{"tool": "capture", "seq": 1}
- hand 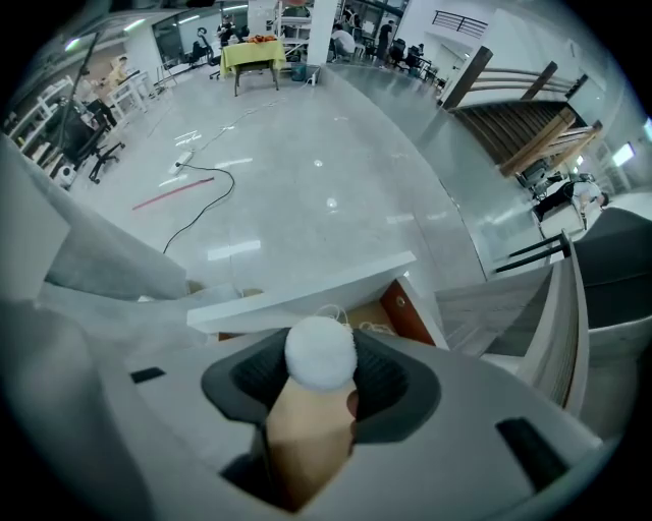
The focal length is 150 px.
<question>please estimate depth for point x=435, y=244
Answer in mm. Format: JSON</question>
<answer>{"result_mm": 800}</answer>
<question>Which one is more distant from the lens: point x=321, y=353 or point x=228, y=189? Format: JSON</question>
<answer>{"result": "point x=228, y=189"}</answer>
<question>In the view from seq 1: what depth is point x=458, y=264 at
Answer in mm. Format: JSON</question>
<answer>{"result_mm": 669}</answer>
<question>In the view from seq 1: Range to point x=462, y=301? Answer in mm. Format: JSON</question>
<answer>{"result_mm": 578}</answer>
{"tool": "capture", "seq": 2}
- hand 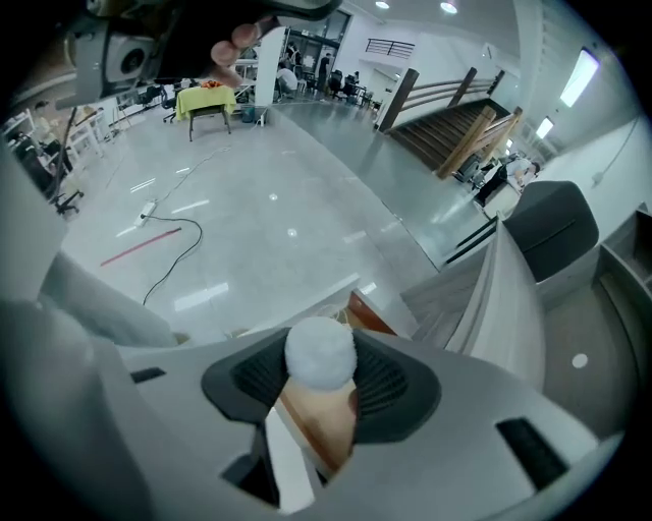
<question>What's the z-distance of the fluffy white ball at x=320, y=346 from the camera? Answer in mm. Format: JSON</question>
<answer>{"result_mm": 82}</answer>
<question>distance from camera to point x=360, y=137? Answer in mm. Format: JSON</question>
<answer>{"result_mm": 1685}</answer>
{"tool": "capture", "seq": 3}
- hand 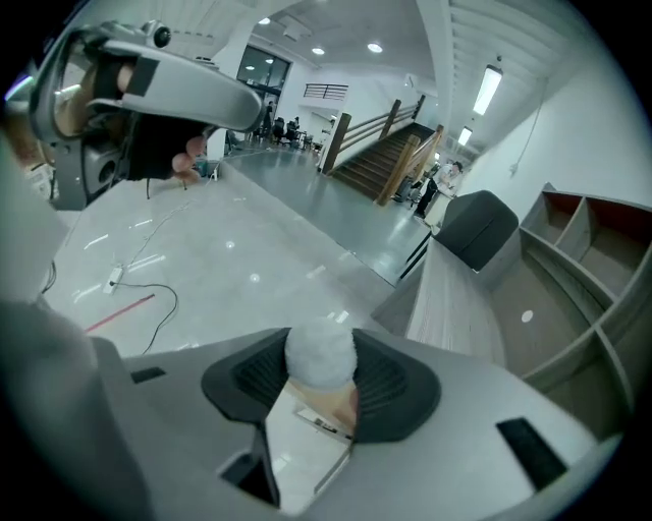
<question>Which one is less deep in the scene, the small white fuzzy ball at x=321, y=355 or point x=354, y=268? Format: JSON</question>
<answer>{"result": "small white fuzzy ball at x=321, y=355"}</answer>
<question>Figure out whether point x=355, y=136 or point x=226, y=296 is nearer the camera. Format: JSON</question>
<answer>{"result": "point x=226, y=296"}</answer>
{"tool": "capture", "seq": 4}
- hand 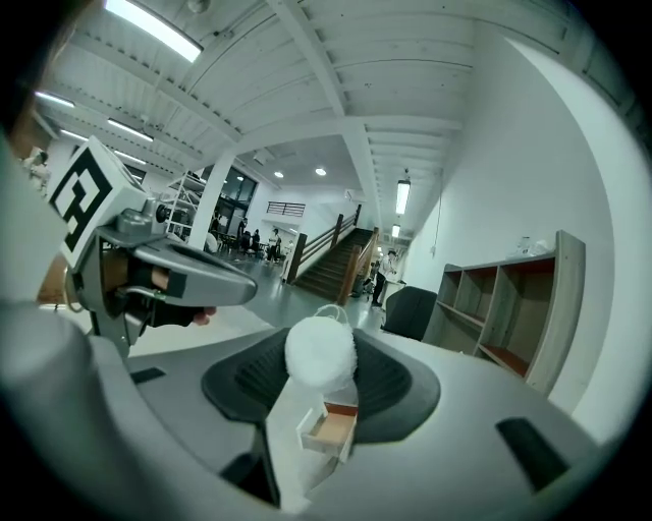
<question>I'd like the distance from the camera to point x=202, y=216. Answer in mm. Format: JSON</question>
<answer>{"result_mm": 2303}</answer>
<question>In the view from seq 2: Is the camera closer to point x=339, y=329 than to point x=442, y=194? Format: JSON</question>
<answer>{"result": true}</answer>
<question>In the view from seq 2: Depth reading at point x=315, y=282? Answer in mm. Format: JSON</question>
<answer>{"result_mm": 865}</answer>
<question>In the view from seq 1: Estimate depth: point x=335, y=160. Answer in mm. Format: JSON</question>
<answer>{"result_mm": 968}</answer>
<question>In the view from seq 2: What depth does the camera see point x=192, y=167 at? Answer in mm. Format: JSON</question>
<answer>{"result_mm": 1063}</answer>
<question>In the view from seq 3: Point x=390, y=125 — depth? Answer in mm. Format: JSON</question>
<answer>{"result_mm": 3175}</answer>
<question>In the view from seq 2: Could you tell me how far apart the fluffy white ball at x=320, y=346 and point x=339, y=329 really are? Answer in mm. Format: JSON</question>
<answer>{"result_mm": 17}</answer>
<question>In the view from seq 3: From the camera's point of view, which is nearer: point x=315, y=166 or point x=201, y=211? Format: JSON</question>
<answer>{"result": "point x=201, y=211"}</answer>
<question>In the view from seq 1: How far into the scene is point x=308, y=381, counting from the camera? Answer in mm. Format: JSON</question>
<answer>{"result_mm": 76}</answer>
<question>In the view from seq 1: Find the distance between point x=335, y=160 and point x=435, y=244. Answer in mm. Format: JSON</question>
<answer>{"result_mm": 857}</answer>
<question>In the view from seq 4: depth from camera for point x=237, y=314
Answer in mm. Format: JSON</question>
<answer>{"result_mm": 1702}</answer>
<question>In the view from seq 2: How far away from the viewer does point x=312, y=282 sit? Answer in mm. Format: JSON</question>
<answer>{"result_mm": 860}</answer>
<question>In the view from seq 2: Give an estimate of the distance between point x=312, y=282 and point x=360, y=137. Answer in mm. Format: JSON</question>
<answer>{"result_mm": 1954}</answer>
